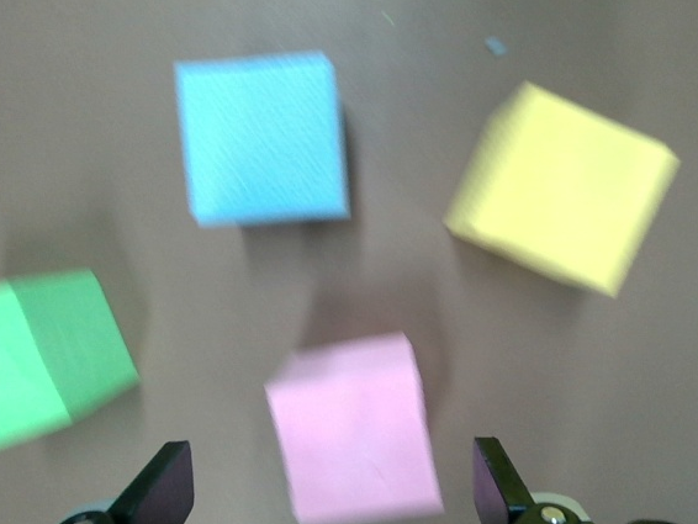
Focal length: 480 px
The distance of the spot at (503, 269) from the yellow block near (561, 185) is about 7.2 centimetres.
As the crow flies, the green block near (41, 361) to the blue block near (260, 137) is 13.5 centimetres.
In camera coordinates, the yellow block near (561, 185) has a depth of 18.2 centimetres.
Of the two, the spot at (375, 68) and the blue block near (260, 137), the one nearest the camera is the blue block near (260, 137).
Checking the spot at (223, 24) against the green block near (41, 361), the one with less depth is the green block near (41, 361).
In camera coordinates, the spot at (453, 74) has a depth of 24.0 centimetres.
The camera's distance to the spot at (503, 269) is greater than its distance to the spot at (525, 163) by 6.4 centimetres.
